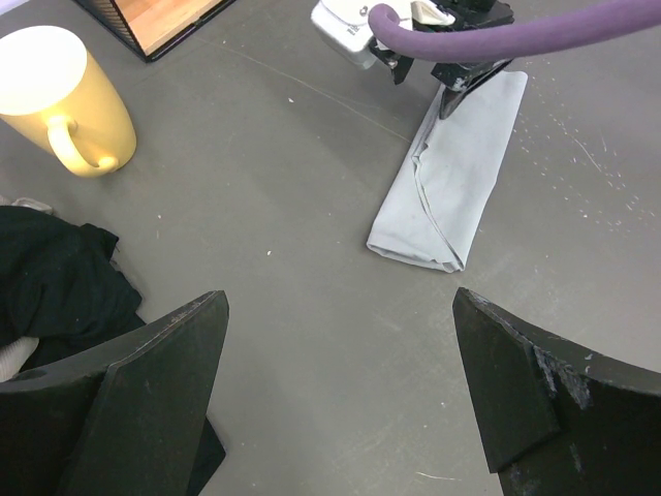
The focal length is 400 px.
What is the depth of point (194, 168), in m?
0.376
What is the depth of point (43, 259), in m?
0.291
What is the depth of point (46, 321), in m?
0.292
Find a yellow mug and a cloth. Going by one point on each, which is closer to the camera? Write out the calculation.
Yellow mug: at (58, 98), depth ≈ 28.1 cm
Cloth: at (428, 219), depth ≈ 35.1 cm
Depths: 28.1 < 35.1
Answer: yellow mug
